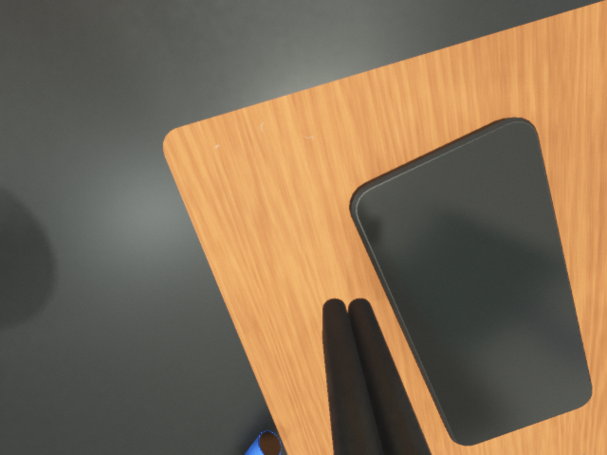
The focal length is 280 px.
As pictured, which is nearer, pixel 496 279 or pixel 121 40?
pixel 121 40

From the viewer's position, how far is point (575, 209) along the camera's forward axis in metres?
0.123

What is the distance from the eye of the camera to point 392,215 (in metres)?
0.112

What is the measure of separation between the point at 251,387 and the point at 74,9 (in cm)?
17.4

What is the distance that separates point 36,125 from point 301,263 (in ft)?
0.383

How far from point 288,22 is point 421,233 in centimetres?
9.4

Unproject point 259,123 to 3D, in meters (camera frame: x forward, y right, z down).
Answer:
(0.109, -0.017, -0.040)

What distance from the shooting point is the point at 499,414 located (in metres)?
0.146

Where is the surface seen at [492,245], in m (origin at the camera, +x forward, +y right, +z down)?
(0.118, 0.079, 0.008)

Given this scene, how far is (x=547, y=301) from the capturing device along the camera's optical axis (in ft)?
0.414

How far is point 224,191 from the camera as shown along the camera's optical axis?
0.381 feet

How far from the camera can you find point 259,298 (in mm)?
131

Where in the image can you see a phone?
[479,280]

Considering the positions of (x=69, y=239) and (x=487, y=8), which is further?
(x=69, y=239)

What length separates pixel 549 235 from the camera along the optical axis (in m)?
0.117

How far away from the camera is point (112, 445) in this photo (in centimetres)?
15.7

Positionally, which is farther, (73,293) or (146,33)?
(73,293)

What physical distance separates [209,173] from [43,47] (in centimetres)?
7.0
